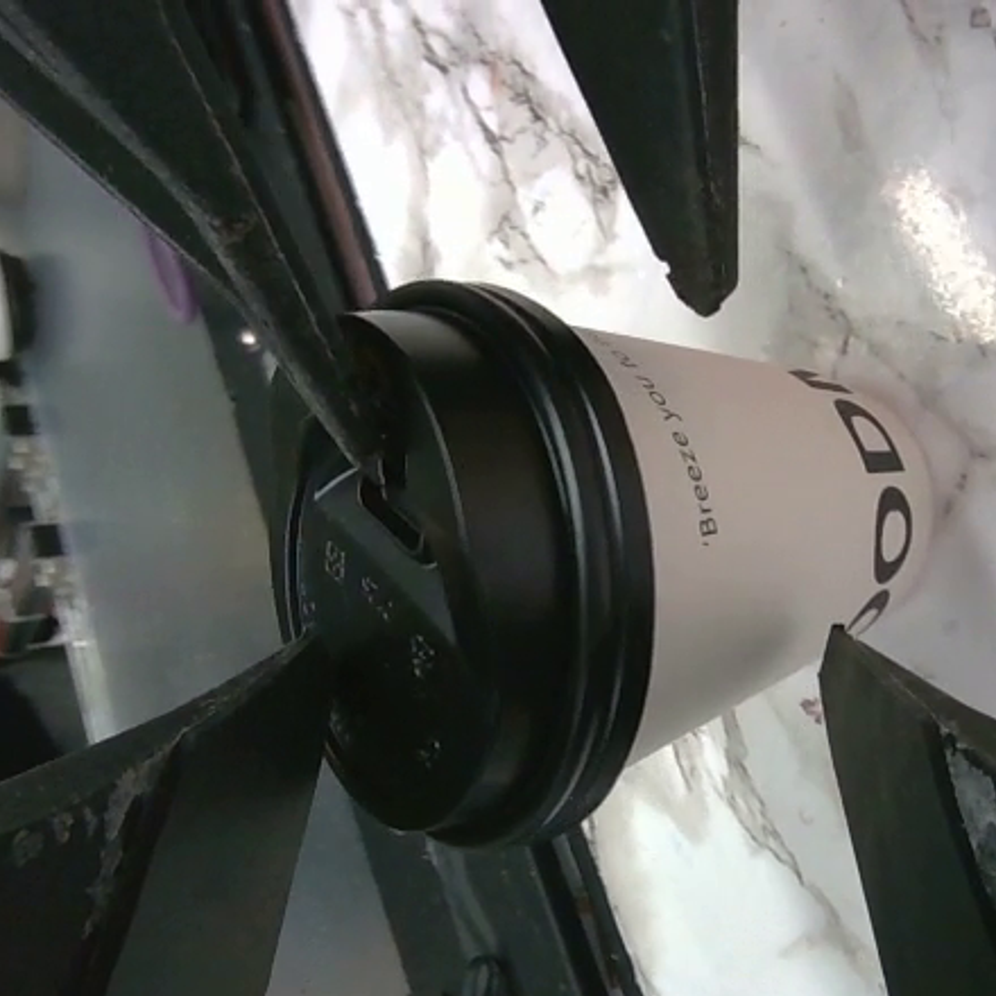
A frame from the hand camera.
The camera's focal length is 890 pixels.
| the black lid at (474, 578) lateral offset from jaws (inches) | left by 0.4 |
| sideways offset of the cup at (603, 533) from fingertips (inches) | right by 0.2 |
